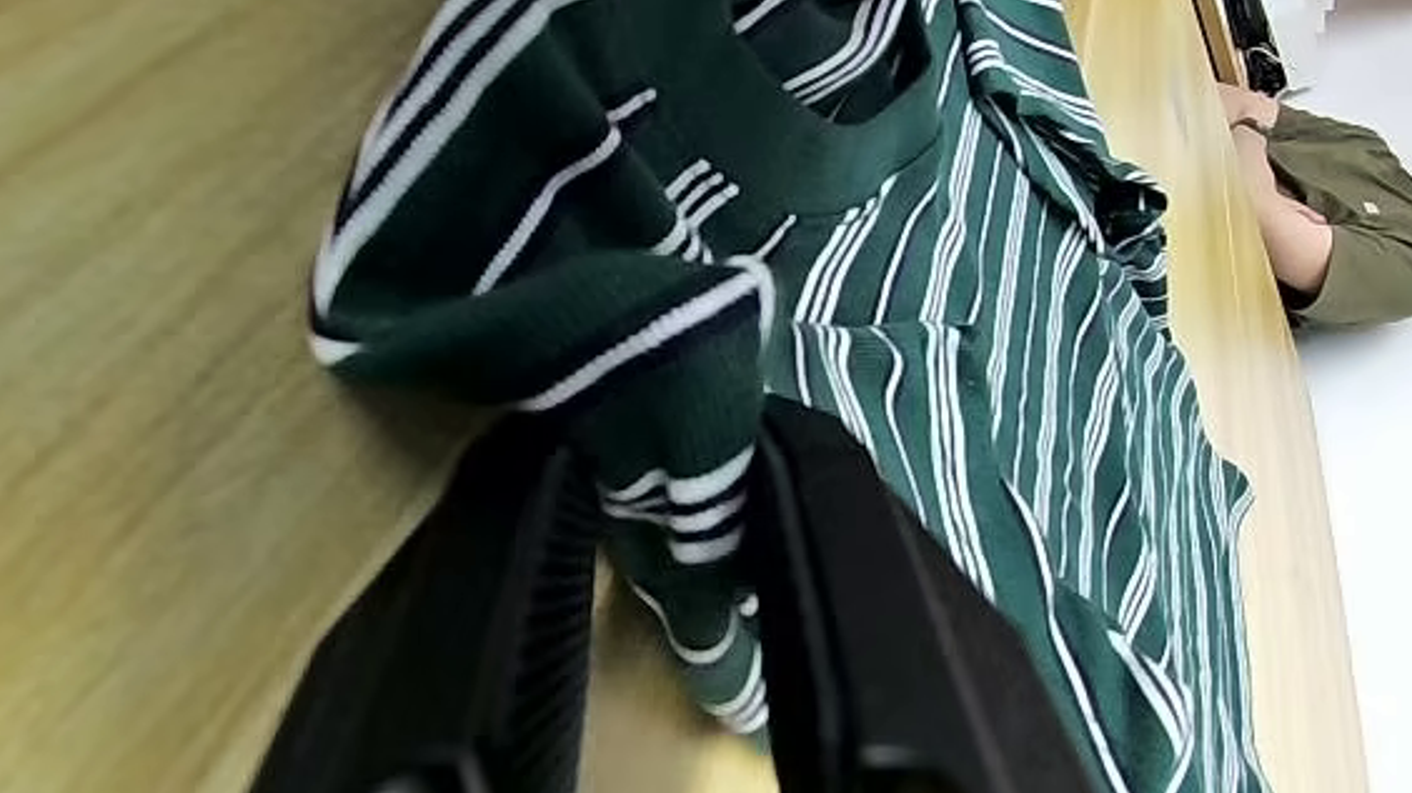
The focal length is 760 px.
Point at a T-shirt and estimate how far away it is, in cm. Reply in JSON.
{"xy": [707, 151], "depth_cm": 12.5}
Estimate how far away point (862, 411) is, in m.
0.148
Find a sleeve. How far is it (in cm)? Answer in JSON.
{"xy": [584, 331], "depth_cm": 7.6}
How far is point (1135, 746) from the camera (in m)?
0.194
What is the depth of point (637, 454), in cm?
7.8
